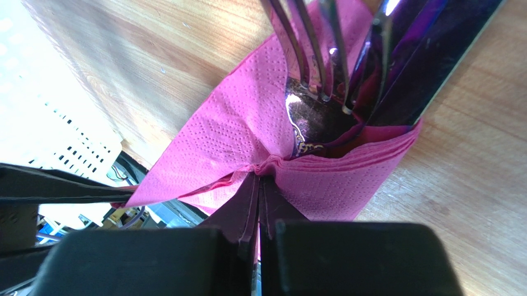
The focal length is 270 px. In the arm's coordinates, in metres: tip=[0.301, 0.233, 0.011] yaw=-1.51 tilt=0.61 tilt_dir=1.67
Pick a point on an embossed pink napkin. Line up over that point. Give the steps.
Embossed pink napkin: pixel (238, 132)
Spot straight below the gripper: (262, 173)
Error right in the image: about -0.003 m
Error up in the image: about 0.043 m
Image right, in the arm's axes = (cos(yaw), sin(yaw)) = (cos(-1.51), sin(-1.51)) = (0.061, -0.998)
Image up, in the arm's axes = (-sin(yaw), cos(yaw)) = (0.998, 0.061)
Move = error right * image right + error up * image up = -0.003 * (0.061, -0.998) + 0.043 * (0.998, 0.061) = (0.043, 0.006) m
Goal = tip + move = (0.301, 0.233) + (0.043, 0.006) = (0.344, 0.239) m
Distance to move = sqrt(0.043^2 + 0.006^2) = 0.043 m
Lined up to begin with (within 0.02 m)? 0.043 >= 0.02, so no
